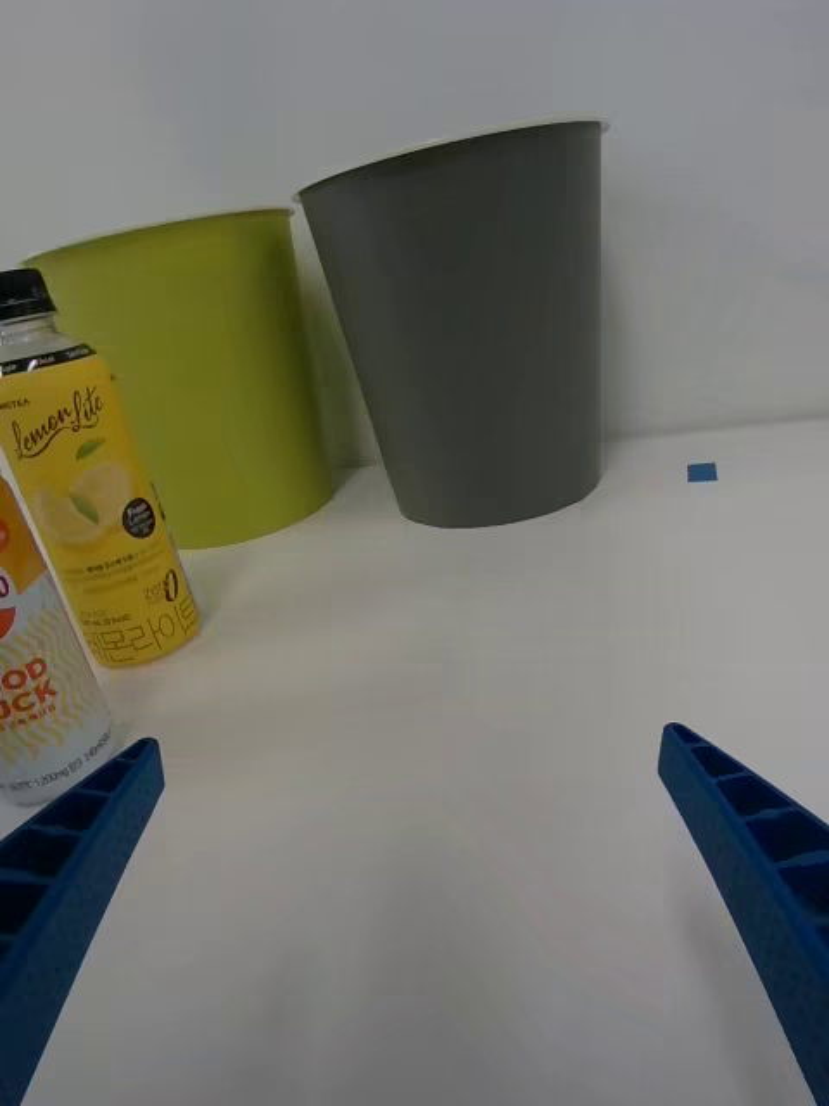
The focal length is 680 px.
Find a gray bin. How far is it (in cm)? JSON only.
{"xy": [467, 313], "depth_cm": 39.9}
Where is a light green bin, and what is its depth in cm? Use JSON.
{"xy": [208, 355], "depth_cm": 46.8}
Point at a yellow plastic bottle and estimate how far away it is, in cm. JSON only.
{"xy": [64, 432], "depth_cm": 32.3}
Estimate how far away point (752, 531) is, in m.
0.382
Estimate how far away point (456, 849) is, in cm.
21.9
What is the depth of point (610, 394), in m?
0.578
